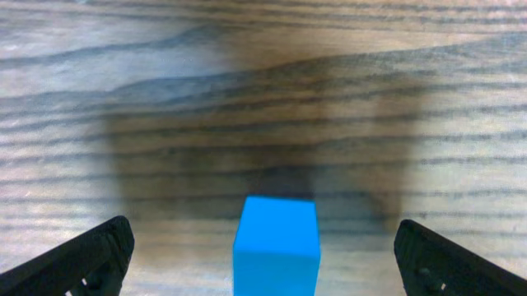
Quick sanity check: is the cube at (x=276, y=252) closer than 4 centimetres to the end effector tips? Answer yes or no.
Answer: yes
